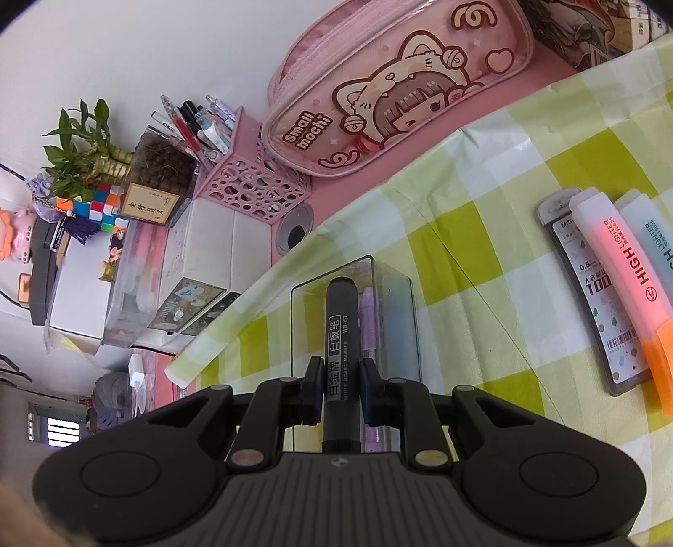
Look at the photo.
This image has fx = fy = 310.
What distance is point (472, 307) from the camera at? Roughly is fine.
Approximately 7 in
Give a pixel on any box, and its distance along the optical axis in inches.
(307, 303), 11 in
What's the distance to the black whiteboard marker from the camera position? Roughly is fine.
Approximately 6 in
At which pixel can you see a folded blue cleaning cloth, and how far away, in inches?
No folded blue cleaning cloth in this image
